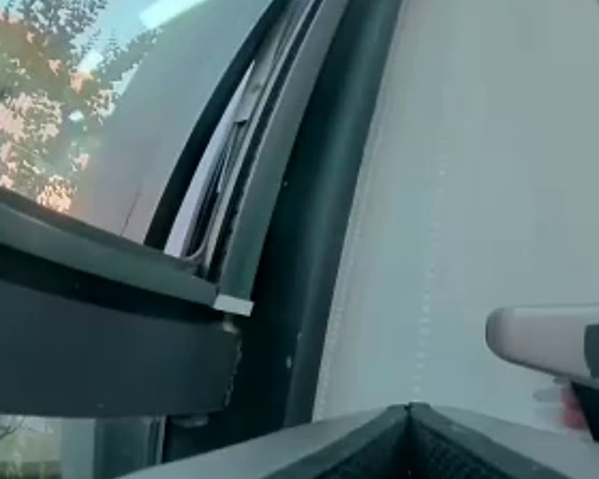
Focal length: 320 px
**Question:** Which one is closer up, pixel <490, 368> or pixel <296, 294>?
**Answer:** pixel <490, 368>

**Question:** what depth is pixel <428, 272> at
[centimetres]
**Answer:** 21.4

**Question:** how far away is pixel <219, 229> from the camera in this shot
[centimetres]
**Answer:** 23.7

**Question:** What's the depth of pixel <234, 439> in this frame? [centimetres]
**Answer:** 22.9

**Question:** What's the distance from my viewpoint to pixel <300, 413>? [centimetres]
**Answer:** 21.9

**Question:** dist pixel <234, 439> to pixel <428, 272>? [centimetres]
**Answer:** 19.4

